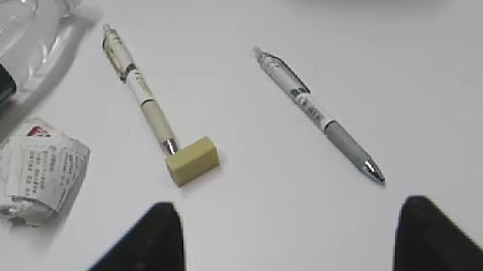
- Along the approach axis only, how far from the fingertips to the crumpled waste paper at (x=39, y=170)?
- around 225 mm
- How should I move, left or right, to get my gripper in line with the crumpled waste paper?
- left
